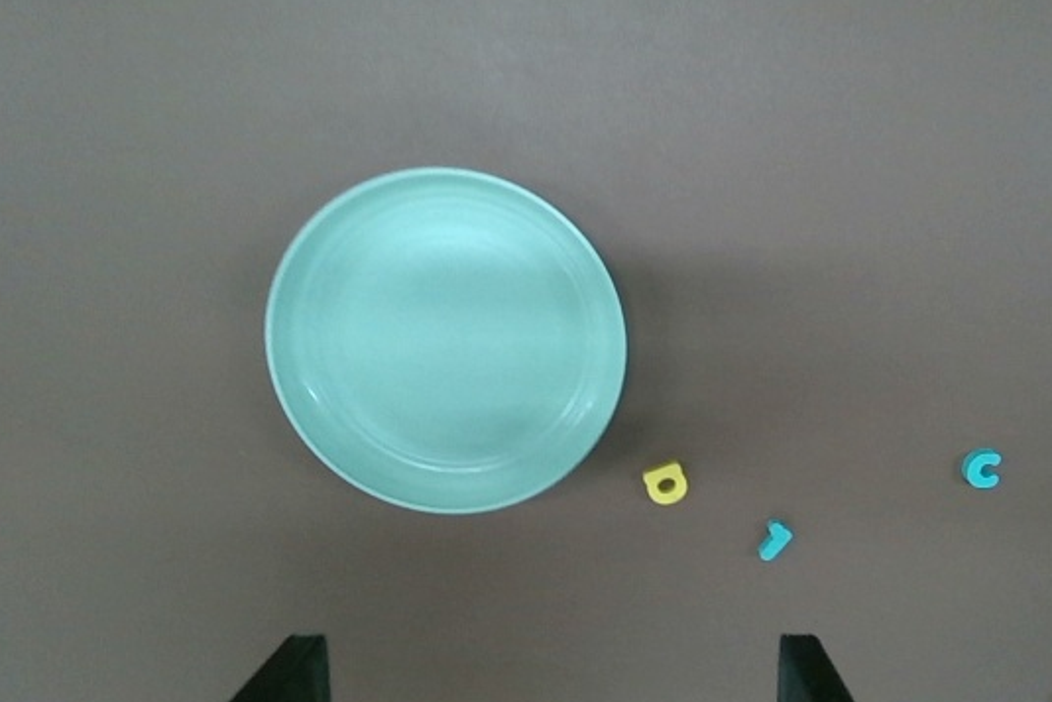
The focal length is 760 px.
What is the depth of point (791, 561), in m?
0.498
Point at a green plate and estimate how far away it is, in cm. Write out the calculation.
Location: (447, 345)
Edges: (266, 341), (626, 341)
Apparent size = 626 - 266 = 360 px
Actual size ~ 19.8 cm
Depth = focal length * actual size / apparent size = 760 * 19.8 / 360 = 41.8 cm
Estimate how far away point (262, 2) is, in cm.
39.4
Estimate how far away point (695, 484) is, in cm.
48.0
